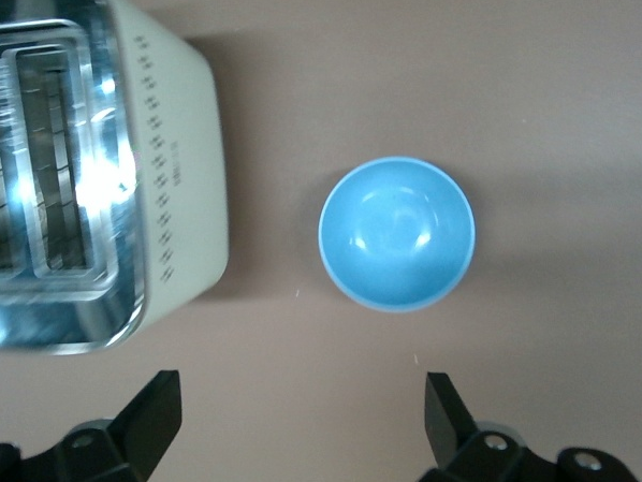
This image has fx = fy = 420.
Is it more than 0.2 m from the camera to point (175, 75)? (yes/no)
yes

